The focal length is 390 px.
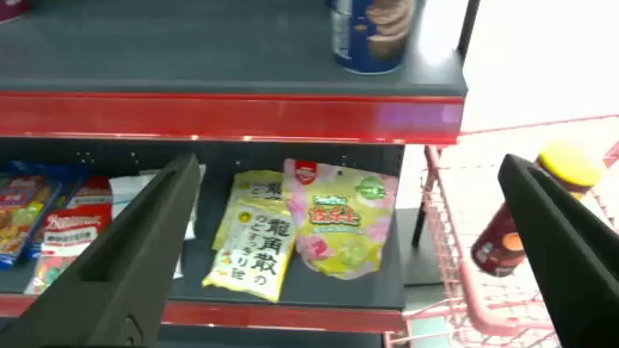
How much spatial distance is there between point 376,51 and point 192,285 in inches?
20.26

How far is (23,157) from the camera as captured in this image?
0.844m

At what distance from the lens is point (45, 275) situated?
67.6cm

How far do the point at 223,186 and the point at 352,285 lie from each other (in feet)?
1.095

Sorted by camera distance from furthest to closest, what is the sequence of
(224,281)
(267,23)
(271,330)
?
(271,330), (224,281), (267,23)

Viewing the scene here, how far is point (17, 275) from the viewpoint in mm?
687

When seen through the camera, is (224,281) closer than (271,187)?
Yes

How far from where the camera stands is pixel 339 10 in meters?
0.312

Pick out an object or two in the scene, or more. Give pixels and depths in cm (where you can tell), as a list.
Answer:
- pink wire cart (605, 134)
- yellow lid (574, 162): 42.0 cm
- blue can (372, 14): 29.9 cm

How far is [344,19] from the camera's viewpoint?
31.2 cm

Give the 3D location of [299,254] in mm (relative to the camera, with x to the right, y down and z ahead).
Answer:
(-18, 143, 692)

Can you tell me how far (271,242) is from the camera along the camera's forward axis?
687 millimetres

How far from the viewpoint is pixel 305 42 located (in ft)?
1.261

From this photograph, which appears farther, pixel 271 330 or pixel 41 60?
pixel 271 330

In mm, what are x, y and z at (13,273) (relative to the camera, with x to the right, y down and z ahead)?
(-517, 175, 689)

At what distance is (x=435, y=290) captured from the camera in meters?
1.187

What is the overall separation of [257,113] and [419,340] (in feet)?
3.082

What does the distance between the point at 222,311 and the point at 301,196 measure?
241 millimetres
